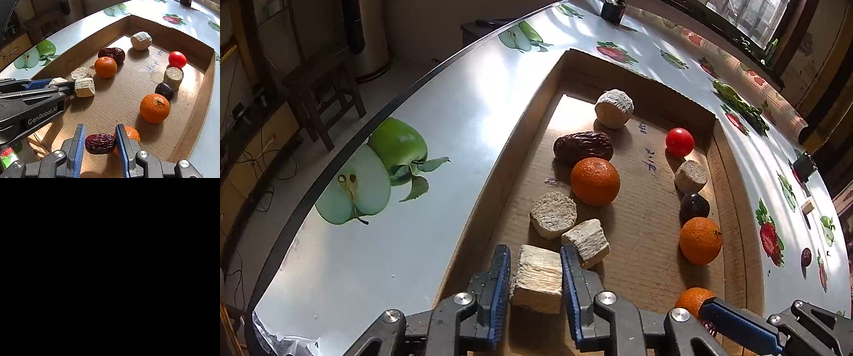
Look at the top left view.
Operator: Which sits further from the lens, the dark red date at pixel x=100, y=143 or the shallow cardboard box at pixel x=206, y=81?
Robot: shallow cardboard box
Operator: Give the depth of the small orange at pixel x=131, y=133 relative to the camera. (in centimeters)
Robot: 12.9
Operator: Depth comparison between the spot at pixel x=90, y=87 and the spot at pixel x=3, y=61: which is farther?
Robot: spot at pixel x=3, y=61
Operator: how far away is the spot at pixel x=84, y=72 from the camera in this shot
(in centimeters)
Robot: 19.6
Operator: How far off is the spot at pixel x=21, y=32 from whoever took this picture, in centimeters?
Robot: 128.4
